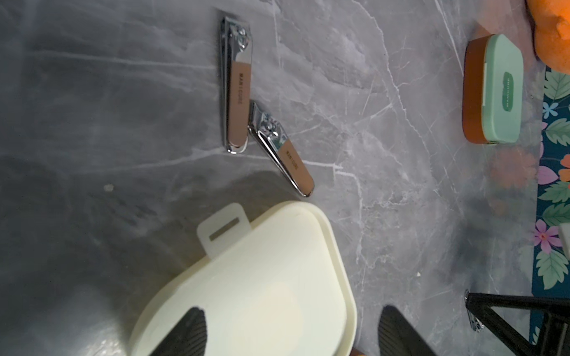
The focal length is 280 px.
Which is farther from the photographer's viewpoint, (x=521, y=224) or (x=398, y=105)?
(x=521, y=224)

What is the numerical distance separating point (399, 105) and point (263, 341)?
0.185 m

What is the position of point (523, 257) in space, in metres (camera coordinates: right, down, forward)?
(0.431, 0.133, 0.482)

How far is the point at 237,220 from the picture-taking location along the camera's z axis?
5.52 inches

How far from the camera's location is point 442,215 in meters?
0.277

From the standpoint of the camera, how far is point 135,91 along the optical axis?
0.363ft

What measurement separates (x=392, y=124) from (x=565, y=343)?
0.201 metres

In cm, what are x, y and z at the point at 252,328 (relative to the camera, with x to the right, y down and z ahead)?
(-1.5, 6.7, 13.7)

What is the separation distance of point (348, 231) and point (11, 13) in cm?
18.5

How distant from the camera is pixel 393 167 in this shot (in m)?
0.219

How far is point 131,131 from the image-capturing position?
0.364 ft

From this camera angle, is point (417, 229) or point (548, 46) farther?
point (548, 46)

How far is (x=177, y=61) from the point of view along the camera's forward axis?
11.9cm

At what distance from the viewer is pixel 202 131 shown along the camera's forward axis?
0.127 metres

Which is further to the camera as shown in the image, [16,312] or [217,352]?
[217,352]

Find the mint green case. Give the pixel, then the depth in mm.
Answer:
(501, 88), 287 mm

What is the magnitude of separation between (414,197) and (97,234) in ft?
0.749

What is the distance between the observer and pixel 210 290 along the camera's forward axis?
12.7 centimetres
